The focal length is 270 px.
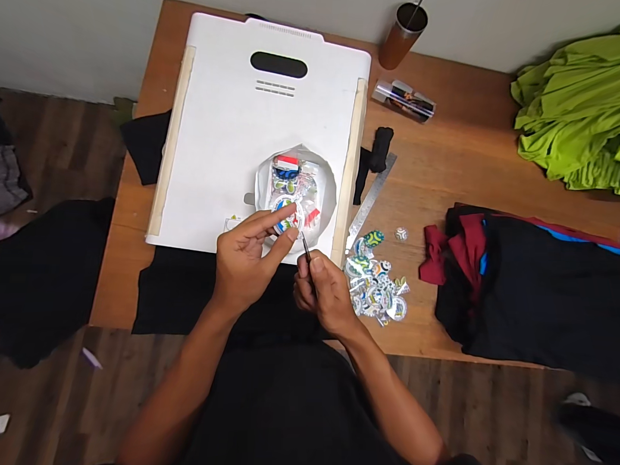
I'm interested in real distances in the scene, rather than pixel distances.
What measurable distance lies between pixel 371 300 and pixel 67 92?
6.422ft

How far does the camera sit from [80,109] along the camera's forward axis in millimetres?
1467

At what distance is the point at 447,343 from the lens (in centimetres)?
73.8

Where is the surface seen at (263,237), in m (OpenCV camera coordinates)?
(-0.063, 0.007, 0.365)

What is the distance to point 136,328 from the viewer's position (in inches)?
25.20

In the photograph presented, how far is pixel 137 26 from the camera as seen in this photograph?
1.387 metres

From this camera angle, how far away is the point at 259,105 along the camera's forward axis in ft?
1.894

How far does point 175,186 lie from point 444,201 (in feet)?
2.321

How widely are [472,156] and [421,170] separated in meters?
0.175

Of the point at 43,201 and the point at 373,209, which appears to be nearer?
the point at 373,209

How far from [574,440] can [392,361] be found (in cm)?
122.1

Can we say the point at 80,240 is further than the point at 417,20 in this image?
Yes

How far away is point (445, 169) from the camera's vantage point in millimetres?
793

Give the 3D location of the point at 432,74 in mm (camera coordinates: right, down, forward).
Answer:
(383, -493, 840)

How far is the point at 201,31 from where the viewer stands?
0.572 m

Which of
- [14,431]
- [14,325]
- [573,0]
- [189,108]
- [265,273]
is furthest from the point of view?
[14,431]

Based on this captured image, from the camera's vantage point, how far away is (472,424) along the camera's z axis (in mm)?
1548

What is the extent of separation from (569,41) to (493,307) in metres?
0.745

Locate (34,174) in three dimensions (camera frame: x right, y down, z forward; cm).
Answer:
(-144.5, -30.4, 140.8)

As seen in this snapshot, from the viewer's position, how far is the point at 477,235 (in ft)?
2.142

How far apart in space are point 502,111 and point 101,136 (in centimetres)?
184.1

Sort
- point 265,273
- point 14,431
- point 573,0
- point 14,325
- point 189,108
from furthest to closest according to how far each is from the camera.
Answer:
1. point 14,431
2. point 14,325
3. point 573,0
4. point 189,108
5. point 265,273
